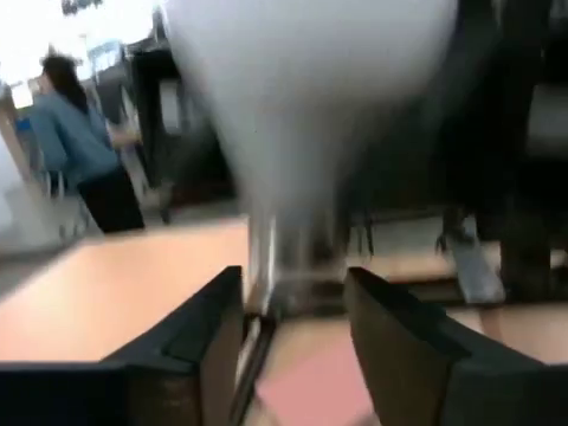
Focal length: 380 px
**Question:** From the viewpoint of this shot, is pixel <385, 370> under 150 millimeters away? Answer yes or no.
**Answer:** Yes.

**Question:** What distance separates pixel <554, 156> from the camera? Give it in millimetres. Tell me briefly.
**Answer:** Looks like 121 millimeters.

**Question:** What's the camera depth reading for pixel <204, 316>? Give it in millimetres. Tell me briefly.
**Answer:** Maybe 72 millimeters.

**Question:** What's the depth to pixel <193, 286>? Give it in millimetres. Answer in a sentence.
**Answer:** I'd say 782 millimeters.

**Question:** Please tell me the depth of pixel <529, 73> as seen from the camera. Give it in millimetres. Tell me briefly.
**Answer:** 106 millimeters or so.

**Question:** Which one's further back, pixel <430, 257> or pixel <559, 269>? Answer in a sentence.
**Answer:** The more distant is pixel <430, 257>.

